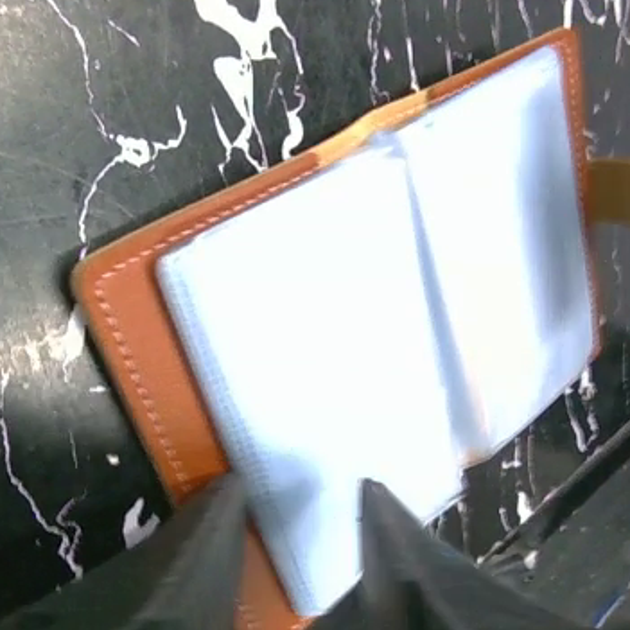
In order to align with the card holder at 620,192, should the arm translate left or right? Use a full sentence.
The side of the gripper that the card holder at 620,192 is on is the right.
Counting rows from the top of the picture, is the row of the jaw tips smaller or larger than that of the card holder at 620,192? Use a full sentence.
The row number is larger for the jaw tips.
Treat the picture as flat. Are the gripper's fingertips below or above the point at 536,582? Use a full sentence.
In the picture, the gripper's fingertips are above the point at 536,582.
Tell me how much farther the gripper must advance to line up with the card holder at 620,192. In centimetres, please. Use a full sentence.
Projected onto the approach axis, the distance from the fingertips to the card holder at 620,192 comes to 9.7 cm.
